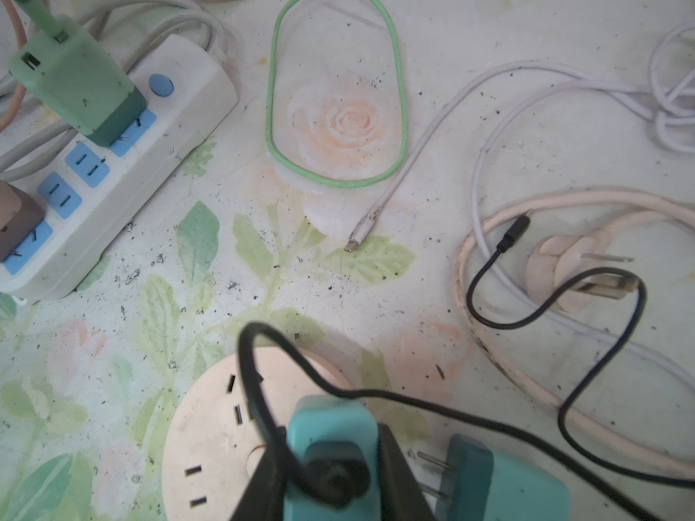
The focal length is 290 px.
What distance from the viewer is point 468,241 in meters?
0.178

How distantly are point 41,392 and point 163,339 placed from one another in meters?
0.086

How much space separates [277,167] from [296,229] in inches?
1.77

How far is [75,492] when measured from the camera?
0.513 ft

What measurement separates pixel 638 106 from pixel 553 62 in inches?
2.21

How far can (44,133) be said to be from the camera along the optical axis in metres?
0.202

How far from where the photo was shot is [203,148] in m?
0.210

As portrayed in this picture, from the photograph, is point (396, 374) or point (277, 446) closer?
point (277, 446)

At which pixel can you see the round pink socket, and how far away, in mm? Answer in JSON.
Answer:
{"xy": [213, 429], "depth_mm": 135}

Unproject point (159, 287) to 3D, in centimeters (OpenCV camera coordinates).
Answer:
(-12.5, 1.7, 18.5)

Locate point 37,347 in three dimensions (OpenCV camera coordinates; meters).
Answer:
(-0.206, 0.054, 0.180)

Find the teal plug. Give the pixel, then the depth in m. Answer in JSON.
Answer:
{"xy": [330, 433], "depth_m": 0.079}

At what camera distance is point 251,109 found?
0.215m

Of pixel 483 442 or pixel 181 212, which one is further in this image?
pixel 181 212

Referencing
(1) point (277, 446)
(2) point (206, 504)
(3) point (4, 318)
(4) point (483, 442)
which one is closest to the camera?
(1) point (277, 446)

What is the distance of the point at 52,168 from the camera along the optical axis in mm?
179

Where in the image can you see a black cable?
(245, 374)

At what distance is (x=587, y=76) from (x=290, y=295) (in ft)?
0.757

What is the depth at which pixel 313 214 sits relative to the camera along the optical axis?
191mm

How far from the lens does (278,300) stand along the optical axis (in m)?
0.178
